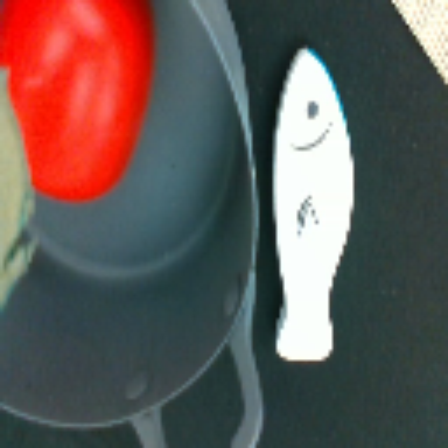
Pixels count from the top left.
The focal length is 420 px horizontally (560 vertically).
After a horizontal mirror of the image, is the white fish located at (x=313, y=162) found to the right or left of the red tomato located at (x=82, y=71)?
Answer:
left
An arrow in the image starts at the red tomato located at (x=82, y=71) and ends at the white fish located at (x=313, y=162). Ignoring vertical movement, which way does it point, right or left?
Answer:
right
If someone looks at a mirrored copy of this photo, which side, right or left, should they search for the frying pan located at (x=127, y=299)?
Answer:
right
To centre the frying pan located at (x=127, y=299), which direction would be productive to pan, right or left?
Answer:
left
